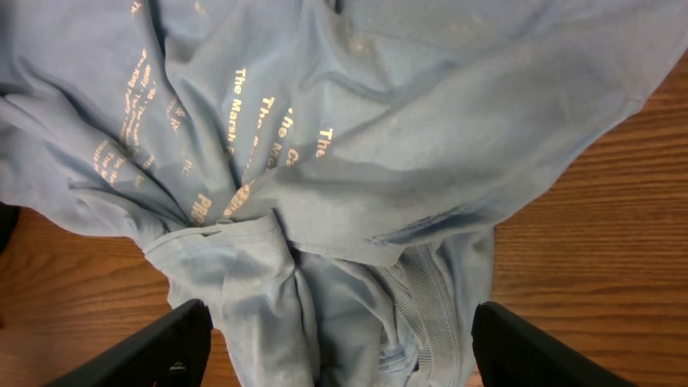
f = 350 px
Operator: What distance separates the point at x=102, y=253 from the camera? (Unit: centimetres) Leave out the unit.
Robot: 31.4
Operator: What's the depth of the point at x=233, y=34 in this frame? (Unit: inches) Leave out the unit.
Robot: 9.3
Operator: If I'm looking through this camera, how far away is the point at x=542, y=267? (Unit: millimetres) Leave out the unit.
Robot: 201
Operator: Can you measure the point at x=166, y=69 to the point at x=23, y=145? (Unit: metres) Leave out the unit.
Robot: 0.185
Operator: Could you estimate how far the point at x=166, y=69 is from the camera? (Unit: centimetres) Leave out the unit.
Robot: 25.7
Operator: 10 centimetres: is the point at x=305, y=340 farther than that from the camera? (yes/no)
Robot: yes
